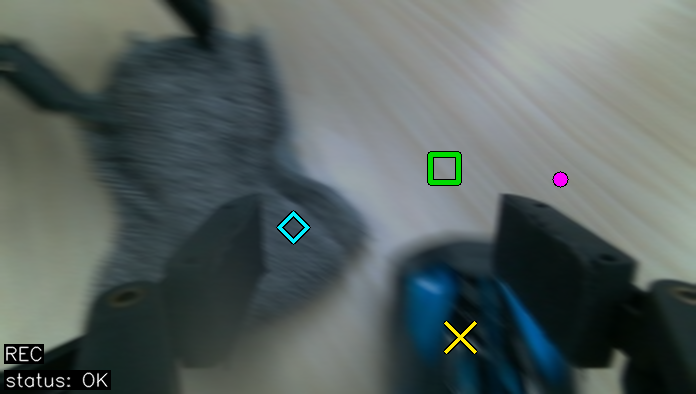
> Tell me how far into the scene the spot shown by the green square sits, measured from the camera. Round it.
From the viewpoint of this photo, the spot shown by the green square is 19 cm away.
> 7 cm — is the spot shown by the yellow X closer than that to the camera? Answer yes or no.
no
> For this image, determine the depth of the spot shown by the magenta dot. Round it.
The spot shown by the magenta dot lies at roughly 18 cm from the camera.
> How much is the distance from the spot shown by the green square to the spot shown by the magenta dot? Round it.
As the crow flies, the spot shown by the green square to the spot shown by the magenta dot is 6 cm.
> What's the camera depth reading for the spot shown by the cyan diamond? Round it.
From where the picture was taken, the spot shown by the cyan diamond is about 16 cm away.
